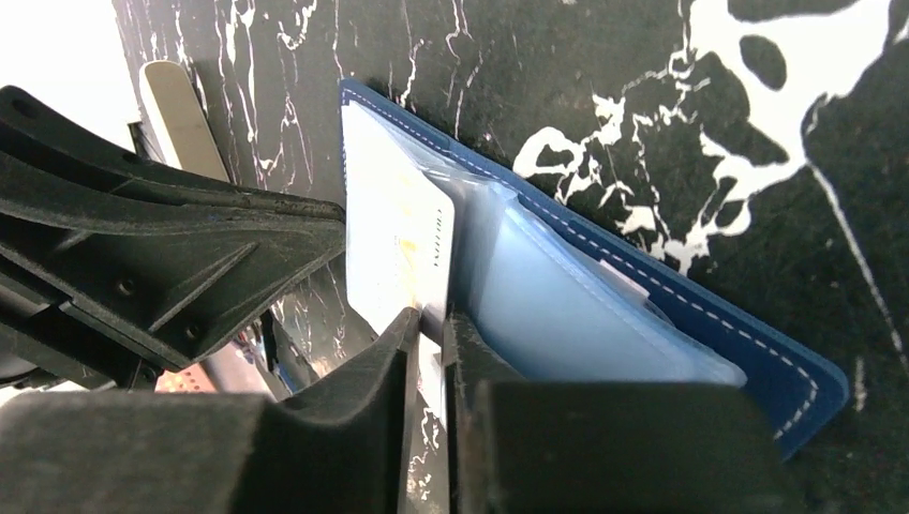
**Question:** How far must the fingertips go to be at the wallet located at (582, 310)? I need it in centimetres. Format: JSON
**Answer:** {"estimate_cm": 6.1}

